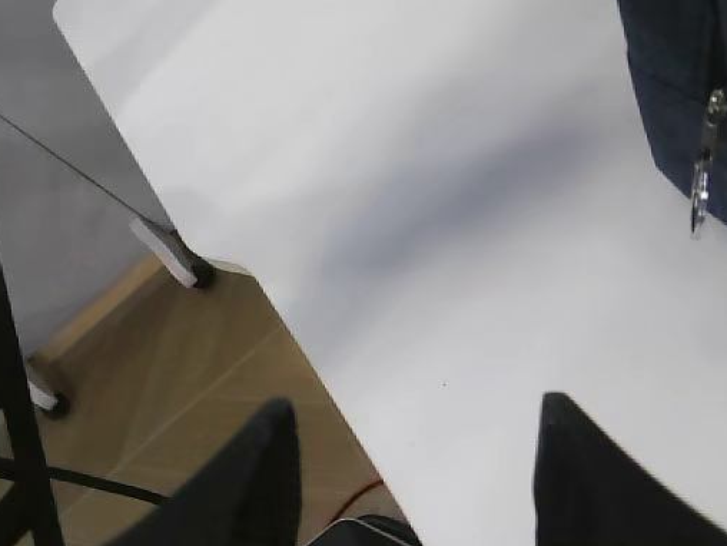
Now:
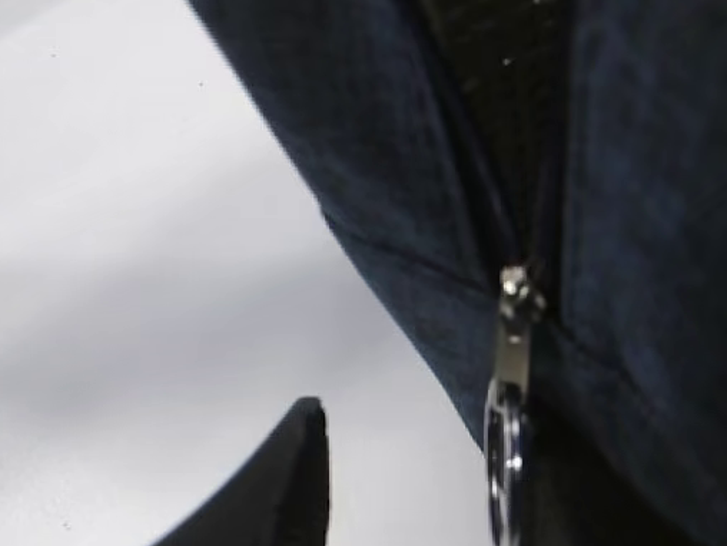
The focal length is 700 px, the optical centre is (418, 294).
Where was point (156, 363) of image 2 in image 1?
[429, 229]
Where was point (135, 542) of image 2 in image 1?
[466, 323]
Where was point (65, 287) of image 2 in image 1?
[338, 200]
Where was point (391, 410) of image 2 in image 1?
[602, 216]
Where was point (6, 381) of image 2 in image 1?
[328, 265]
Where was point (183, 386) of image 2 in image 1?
[455, 237]
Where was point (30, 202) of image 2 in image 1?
[279, 153]
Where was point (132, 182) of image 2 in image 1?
[350, 122]
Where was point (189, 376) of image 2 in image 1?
[456, 230]
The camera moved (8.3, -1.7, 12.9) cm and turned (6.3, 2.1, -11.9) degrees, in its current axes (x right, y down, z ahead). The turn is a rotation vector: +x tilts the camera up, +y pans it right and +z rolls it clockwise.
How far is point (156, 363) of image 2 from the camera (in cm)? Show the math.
In image 1: (429, 229)
Lens distortion: small
With the camera's turn undone = (429, 229) rotated by (-6.3, -2.1, 11.9) degrees = (409, 307)
Disparity in x = 409 - 156 = 253 px
Pixels from centre = 409 - 418 = -9 px
Depth = (focal length * move right - pixels from centre * move ahead) / disparity = (700 * 8.3 - (-9) * 12.9) / 253 = (5810 - (-116.1)) / 253 = 5926.1 / 253 = 23.4 cm
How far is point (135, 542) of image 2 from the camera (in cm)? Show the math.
In image 1: (466, 323)
Lens distortion: small
With the camera's turn undone = (466, 323) rotated by (-6.3, -2.1, 11.9) degrees = (426, 407)
Disparity in x = 426 - 135 = 291 px
Pixels from centre = 426 - 418 = 8 px
Depth = (focal length * move right - pixels from centre * move ahead) / disparity = (700 * 8.3 - 8 * 12.9) / 291 = (5810 - 103.2) / 291 = 5706.8 / 291 = 19.6 cm
